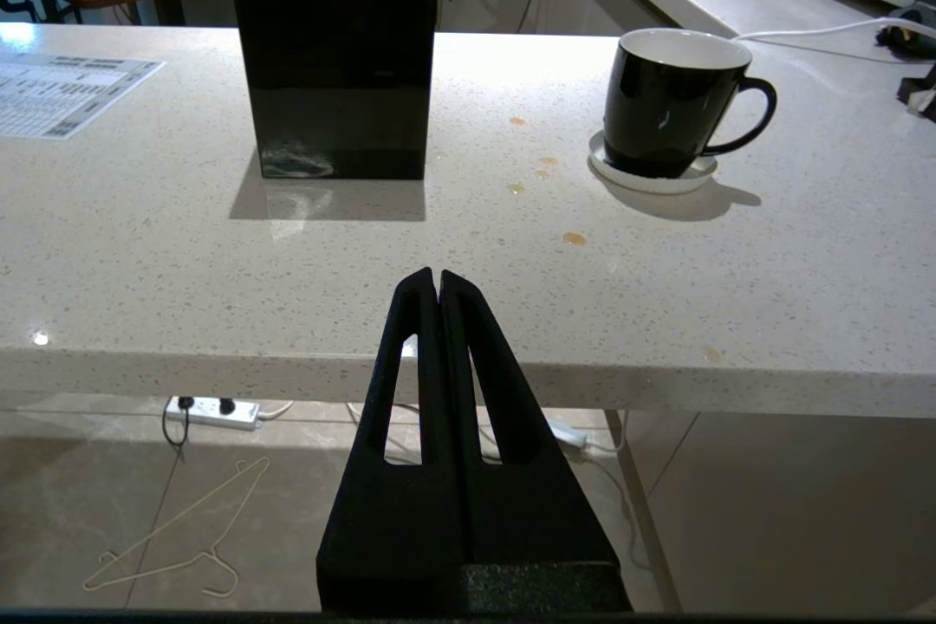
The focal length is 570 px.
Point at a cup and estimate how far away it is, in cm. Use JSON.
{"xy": [678, 72], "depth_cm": 39.4}
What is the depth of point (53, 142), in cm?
51.5
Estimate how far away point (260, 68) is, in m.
0.40
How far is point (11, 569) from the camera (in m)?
1.09
